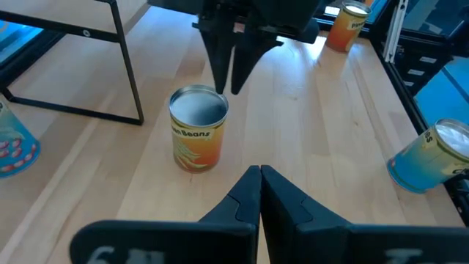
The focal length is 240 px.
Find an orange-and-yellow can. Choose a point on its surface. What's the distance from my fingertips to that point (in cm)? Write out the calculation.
Where the fingertips would meet: at (258, 176), depth ≈ 11.0 cm
Orange-and-yellow can: at (198, 136), depth ≈ 26.8 cm
Forward = object depth - fingertip depth = 26.8 - 11.0 = 15.8 cm
Right of the fingertips ≈ -5.3 cm
Down from the fingertips ≈ -1.8 cm
Total distance = sqrt(forward^2 + right^2 + down^2) = sqrt(15.8^2 + (-5.3)^2 + (-1.8)^2) = 16.8 cm
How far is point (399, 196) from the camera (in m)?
0.351
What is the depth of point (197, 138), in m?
0.271
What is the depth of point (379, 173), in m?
0.372
